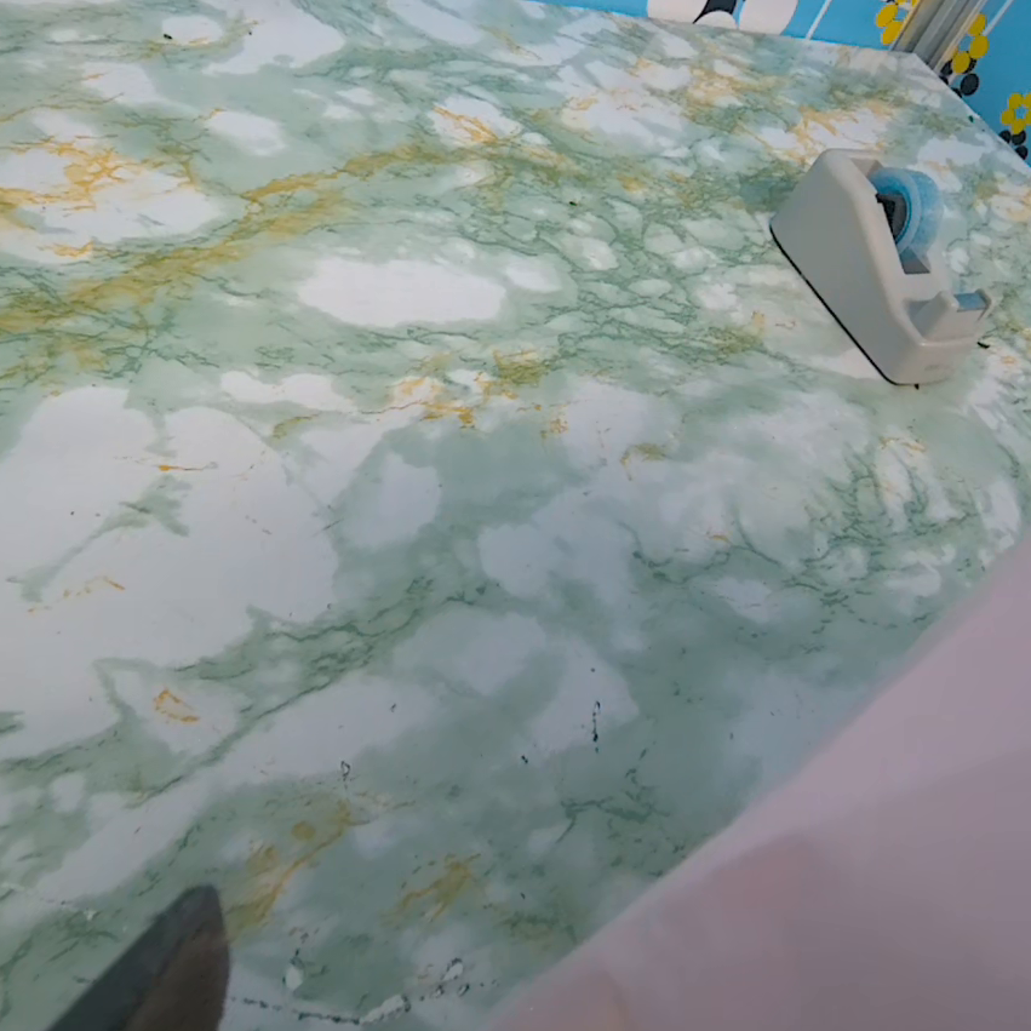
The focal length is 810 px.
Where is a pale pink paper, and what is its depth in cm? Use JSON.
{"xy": [1019, 1003], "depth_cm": 7.7}
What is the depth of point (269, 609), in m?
0.233
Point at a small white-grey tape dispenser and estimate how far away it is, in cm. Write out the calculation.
Location: (858, 225)
Edges: (814, 162), (966, 354)
Size in pixels = sqrt((966 - 814)^2 + (354 - 162)^2) = 245 px
Real size: about 11.7 cm
Distance = focal length * real size / size in pixels = 810 * 11.7 / 245 = 38.7 cm
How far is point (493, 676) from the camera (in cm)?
24.3
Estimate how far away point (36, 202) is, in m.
0.294
